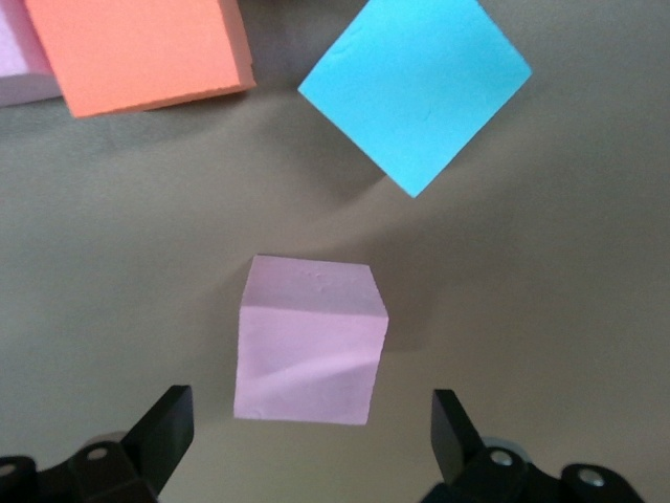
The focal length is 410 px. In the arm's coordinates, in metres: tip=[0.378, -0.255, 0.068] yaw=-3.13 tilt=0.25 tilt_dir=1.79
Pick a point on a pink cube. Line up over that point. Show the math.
Pink cube: at (309, 342)
Where the gripper would land: (313, 380)
Offset right in the image ≈ -0.001 m
Offset up in the image ≈ 0.021 m
Image right, in the arm's axes = (cos(yaw), sin(yaw)) = (cos(-3.13), sin(-3.13)) = (-1.000, -0.012)
Image up, in the arm's axes = (-sin(yaw), cos(yaw)) = (0.012, -1.000)
Move = offset right * image right + offset up * image up = -0.001 * (-1.000, -0.012) + 0.021 * (0.012, -1.000) = (0.001, -0.021) m
Target = tip + move = (0.378, -0.255) + (0.001, -0.021) = (0.379, -0.276) m
Distance to move = sqrt(0.001^2 + (-0.021)^2) = 0.021 m
Lined up before the move (within 0.02 m)? 0.021 >= 0.02, so no
